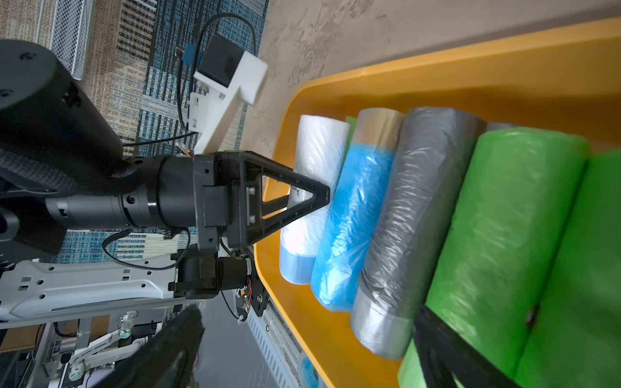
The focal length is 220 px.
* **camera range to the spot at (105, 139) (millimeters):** 137
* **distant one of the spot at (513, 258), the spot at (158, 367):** spot at (513, 258)
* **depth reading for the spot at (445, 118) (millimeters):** 125
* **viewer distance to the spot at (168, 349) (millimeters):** 72
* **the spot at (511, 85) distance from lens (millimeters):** 137
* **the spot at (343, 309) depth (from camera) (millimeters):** 172
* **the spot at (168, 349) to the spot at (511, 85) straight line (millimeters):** 218
